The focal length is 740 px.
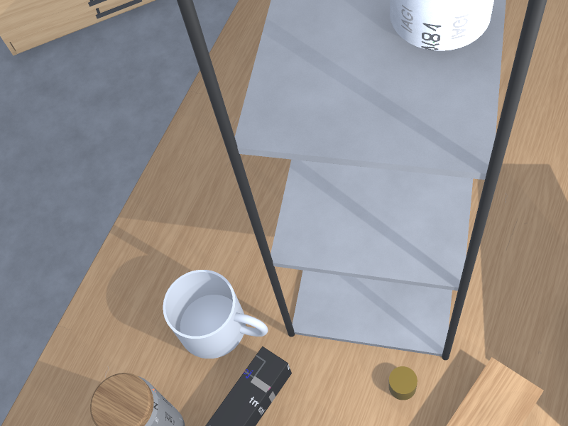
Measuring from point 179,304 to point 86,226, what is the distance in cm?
88.7

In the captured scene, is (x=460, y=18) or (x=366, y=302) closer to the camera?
(x=460, y=18)

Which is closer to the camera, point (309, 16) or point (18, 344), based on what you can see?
point (309, 16)

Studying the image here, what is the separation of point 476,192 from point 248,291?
32.4 centimetres

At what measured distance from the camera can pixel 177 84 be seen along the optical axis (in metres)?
1.896

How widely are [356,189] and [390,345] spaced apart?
228mm

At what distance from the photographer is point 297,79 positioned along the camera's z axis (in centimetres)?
56.2

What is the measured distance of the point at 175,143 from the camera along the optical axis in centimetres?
105.8

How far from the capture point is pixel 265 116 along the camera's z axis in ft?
1.804

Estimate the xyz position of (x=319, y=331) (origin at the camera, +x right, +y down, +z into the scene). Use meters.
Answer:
(0.042, 0.144, 0.893)

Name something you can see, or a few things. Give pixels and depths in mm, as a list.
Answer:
- mug (206, 312): 926 mm
- cylinder (402, 383): 833 mm

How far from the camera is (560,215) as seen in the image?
938 mm

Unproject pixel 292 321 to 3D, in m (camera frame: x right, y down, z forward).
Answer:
(0.011, 0.133, 0.903)

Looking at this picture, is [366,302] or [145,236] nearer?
[366,302]

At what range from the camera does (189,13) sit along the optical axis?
0.413m

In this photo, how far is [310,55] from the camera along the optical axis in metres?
0.572

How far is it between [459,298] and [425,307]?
19.9 centimetres

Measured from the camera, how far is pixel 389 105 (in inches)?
21.33
